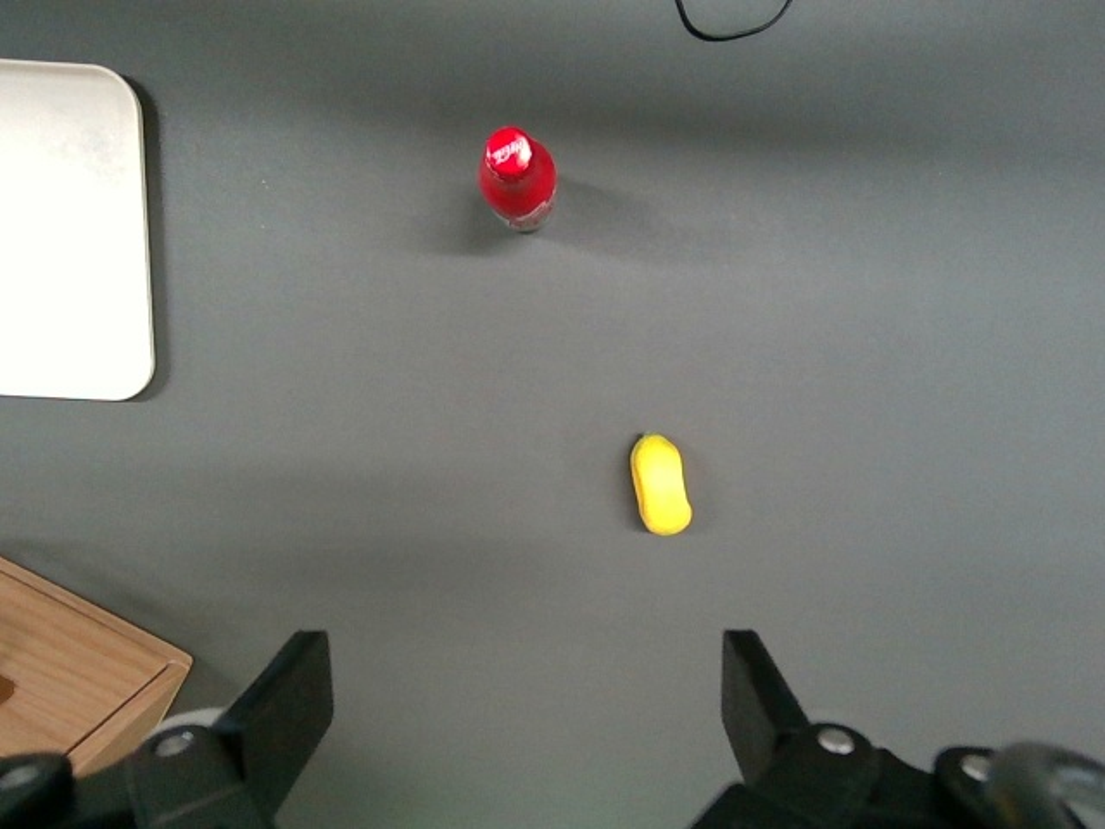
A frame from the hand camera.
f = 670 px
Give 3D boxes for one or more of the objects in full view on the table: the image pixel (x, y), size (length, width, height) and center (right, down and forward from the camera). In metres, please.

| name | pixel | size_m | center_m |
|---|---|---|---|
| red bottle | [517, 175] | [0.044, 0.043, 0.184] | [-0.020, -0.149, 0.458] |

